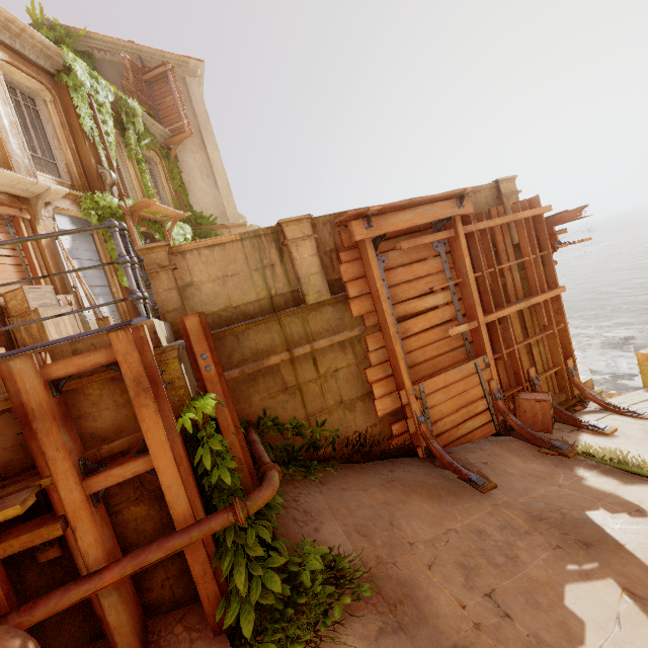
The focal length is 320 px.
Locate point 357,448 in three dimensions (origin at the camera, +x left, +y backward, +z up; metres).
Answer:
(-0.61, -5.87, -2.25)

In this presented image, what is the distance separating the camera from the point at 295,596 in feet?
10.5

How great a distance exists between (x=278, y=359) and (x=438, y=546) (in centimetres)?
330

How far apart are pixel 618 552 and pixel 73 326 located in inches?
389

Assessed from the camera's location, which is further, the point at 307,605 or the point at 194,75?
the point at 194,75

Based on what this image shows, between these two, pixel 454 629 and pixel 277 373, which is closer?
pixel 454 629

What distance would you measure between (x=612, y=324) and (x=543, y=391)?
21.9 metres

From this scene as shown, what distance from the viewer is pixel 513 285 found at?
741 cm

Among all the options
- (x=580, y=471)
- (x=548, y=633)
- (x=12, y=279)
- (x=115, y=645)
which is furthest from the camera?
(x=12, y=279)

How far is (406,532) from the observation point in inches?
162

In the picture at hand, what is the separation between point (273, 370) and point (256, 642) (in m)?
3.29

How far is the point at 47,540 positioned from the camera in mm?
2500

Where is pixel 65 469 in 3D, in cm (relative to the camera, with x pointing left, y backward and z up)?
(206, -259, -116)

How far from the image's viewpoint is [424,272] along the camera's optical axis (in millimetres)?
6355

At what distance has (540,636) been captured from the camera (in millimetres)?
2857

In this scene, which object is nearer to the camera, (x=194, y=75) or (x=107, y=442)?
(x=107, y=442)

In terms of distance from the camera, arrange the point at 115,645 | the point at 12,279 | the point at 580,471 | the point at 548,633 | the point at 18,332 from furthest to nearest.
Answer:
1. the point at 12,279
2. the point at 18,332
3. the point at 580,471
4. the point at 548,633
5. the point at 115,645

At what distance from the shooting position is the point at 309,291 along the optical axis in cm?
565

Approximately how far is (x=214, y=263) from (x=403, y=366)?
366 cm

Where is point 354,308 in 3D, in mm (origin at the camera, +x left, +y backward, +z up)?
(-553, -5801, 281)

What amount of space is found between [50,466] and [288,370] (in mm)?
3350

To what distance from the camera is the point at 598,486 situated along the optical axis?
179 inches

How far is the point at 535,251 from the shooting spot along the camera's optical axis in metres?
7.25
